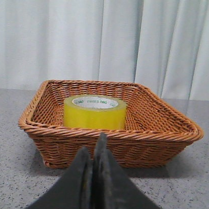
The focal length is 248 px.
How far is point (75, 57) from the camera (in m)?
0.765
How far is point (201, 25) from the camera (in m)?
0.769
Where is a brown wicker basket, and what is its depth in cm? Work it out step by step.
Location: (165, 132)
Endpoints: (19, 124), (196, 124)
Apparent span = 196 - 19 = 177 px
Real span ~ 23.9 cm
Depth = focal length * real span / apparent span = 248 * 23.9 / 177 = 33.5 cm
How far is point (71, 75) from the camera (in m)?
0.782
